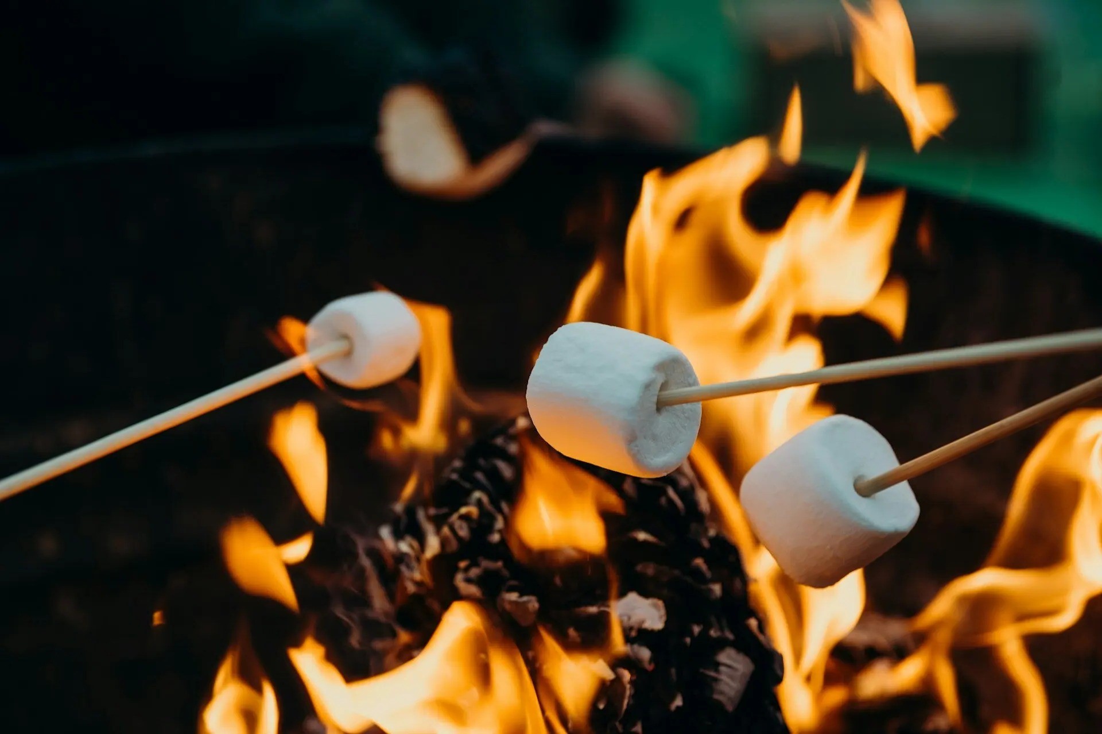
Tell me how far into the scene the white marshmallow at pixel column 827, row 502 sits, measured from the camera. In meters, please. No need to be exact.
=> 0.24 m
